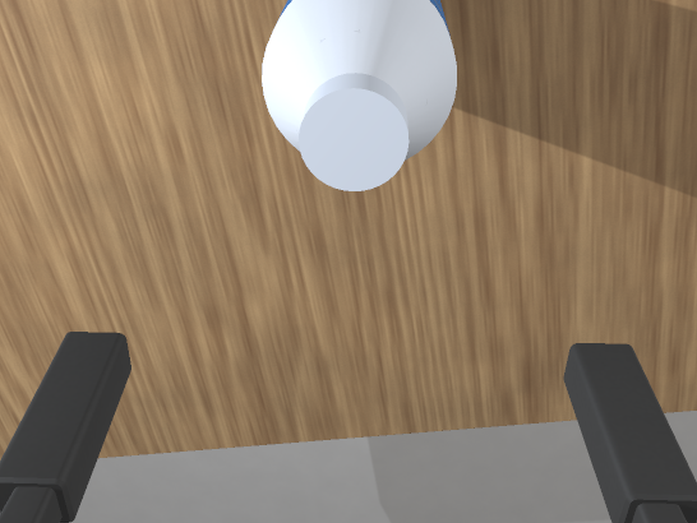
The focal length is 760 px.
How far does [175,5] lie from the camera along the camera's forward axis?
1.161 feet

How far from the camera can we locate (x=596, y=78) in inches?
14.35

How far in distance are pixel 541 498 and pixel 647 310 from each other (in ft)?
4.27

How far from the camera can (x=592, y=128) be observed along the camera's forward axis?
37.7 cm

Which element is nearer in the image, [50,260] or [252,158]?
[252,158]

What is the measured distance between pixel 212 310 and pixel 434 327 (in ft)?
0.43

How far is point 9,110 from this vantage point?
384mm

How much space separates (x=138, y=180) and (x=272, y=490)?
1354 millimetres

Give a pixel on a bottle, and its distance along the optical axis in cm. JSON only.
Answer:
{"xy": [360, 64], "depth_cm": 21.7}

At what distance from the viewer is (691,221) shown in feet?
1.32

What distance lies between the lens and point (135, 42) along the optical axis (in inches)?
14.32

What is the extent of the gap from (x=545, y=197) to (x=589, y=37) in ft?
0.27

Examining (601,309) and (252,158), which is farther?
(601,309)

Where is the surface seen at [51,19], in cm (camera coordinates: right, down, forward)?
(-14.2, -11.5, 35.9)

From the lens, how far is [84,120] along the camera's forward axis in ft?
1.26

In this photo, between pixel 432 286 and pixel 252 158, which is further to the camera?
pixel 432 286

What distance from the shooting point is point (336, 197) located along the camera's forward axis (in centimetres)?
40.3

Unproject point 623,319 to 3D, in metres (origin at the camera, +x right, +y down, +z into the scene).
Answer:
(0.156, 0.033, 0.436)
